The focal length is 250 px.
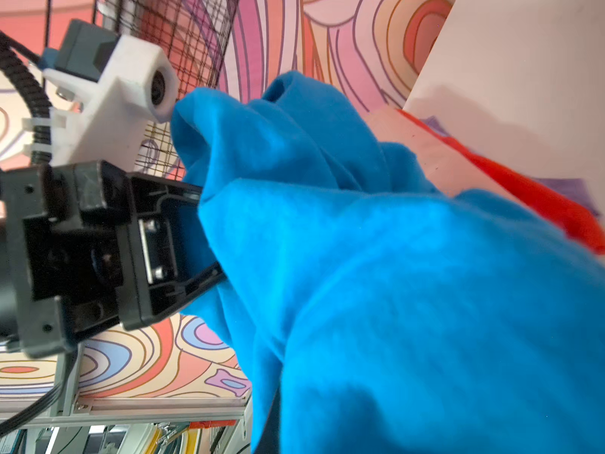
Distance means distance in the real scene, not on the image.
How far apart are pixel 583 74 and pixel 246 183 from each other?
29.5cm

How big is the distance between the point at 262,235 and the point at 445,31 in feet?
1.44

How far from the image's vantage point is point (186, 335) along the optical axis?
0.53 meters

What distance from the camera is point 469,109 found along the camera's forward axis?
0.29 m

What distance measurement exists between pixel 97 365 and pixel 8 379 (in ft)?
0.40

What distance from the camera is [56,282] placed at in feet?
0.36

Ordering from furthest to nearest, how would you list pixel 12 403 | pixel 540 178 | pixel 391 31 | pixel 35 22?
pixel 12 403 > pixel 391 31 > pixel 35 22 > pixel 540 178

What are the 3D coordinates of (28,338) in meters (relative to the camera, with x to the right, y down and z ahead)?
(-0.106, 0.040, 0.100)

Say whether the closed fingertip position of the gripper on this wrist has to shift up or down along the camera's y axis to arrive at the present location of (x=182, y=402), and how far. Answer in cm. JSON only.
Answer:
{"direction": "down", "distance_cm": 33.3}

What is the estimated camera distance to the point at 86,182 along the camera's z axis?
0.11m

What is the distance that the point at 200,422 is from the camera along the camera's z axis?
0.64m

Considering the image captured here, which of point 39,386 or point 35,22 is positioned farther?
point 39,386

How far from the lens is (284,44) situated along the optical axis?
14.54 inches

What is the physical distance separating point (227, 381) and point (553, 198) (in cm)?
67.5

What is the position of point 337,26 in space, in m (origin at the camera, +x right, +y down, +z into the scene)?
(0.052, -0.281, 0.377)

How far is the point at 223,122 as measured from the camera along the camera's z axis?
0.321 feet

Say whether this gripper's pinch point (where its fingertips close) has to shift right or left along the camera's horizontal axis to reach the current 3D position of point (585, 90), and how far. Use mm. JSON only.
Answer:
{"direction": "right", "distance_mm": 228}

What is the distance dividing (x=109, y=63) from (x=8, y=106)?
292mm

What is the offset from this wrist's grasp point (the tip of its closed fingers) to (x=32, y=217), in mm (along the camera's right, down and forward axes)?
(-111, -54, 11)

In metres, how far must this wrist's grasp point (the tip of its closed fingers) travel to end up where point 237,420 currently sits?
0.75

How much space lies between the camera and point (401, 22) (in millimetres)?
397

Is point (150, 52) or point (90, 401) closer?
point (150, 52)

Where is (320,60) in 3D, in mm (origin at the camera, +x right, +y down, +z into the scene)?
(27, -240, 389)

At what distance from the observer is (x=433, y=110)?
339 millimetres

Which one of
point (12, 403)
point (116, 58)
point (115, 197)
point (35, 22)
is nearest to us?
point (115, 197)

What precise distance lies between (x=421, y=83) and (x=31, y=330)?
1.506 ft

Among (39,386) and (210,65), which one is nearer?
(210,65)
